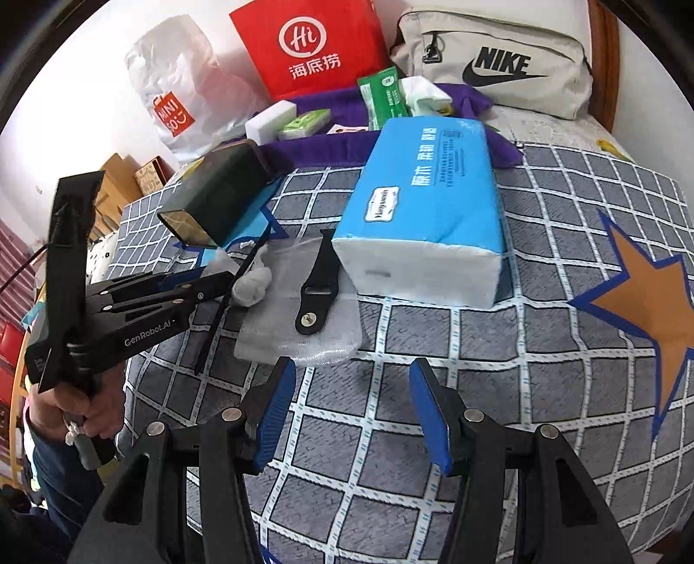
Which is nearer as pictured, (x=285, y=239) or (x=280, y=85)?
(x=285, y=239)

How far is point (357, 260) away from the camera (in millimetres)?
147

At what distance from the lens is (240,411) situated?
7.3 cm

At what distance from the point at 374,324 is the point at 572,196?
220 millimetres

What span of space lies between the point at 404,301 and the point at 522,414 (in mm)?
99

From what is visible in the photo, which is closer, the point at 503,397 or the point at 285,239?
the point at 503,397

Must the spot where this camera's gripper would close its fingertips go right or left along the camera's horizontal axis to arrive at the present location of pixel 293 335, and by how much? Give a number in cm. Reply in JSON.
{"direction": "left", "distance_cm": 4.0}

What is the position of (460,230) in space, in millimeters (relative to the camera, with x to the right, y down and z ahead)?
(52, -31, 117)

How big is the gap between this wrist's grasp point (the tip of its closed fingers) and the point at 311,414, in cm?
4.6

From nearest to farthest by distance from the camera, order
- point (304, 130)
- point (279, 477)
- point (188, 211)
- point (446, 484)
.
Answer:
point (446, 484)
point (279, 477)
point (188, 211)
point (304, 130)

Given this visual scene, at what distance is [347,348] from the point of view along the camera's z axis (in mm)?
160

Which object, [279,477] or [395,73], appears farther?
[395,73]

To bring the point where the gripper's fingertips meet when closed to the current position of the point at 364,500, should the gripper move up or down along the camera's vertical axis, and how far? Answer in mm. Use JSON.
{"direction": "down", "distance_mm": 68}

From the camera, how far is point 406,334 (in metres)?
0.155

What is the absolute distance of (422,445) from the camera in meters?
0.118

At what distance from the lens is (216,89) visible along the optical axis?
0.335 m

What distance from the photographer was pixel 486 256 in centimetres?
11.2

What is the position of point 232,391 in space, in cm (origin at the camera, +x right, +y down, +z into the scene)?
(-8.4, 6.8, 16.5)

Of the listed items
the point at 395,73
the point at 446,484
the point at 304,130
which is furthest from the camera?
the point at 304,130

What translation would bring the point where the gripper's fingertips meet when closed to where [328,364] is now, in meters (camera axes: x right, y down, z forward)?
(-0.015, 0.006, 0.030)

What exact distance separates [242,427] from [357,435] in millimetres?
84

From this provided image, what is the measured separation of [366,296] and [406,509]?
0.130 m

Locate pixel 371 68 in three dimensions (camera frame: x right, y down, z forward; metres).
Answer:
(0.031, -0.382, 0.329)

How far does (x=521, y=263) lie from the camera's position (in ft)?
0.512

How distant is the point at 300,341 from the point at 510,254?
0.156 m

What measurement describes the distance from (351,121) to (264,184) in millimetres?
162

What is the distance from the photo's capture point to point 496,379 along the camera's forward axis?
124mm
